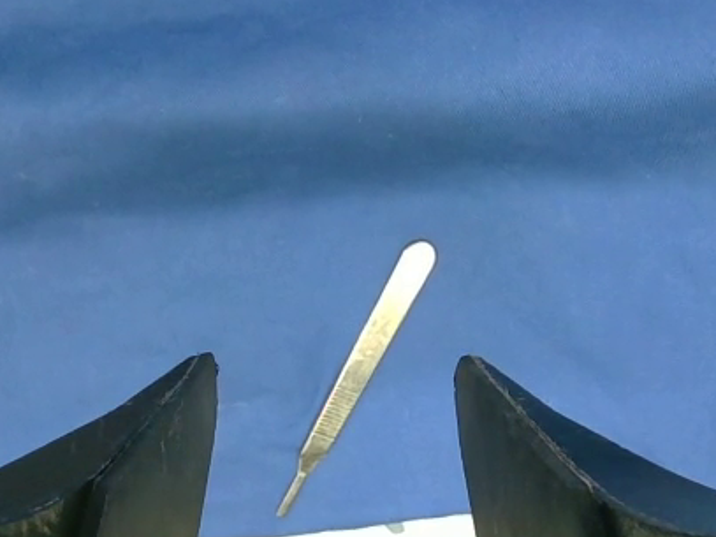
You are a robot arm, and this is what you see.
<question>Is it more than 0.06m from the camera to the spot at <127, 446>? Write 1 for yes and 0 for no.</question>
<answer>1</answer>
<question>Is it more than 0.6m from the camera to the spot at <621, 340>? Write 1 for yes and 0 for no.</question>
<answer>0</answer>
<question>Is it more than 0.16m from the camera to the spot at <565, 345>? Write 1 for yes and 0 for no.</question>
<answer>1</answer>
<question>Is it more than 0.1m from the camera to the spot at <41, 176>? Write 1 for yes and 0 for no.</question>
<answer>1</answer>
